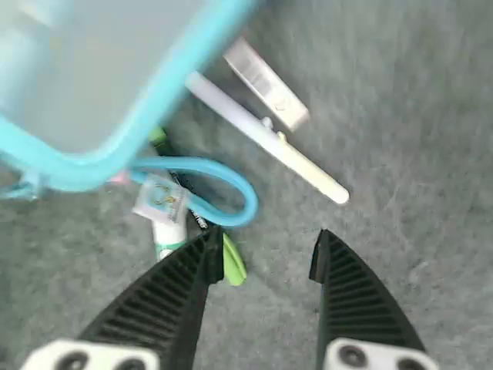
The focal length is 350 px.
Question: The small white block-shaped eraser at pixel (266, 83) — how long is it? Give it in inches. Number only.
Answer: 2.6

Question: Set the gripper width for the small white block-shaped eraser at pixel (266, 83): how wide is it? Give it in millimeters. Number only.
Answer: 18

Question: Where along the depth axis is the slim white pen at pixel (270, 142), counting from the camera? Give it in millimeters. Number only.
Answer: 230

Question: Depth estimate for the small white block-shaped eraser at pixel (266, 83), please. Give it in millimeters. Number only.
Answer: 224

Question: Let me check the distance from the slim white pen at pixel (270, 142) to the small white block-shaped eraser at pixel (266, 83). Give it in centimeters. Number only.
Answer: 3.8

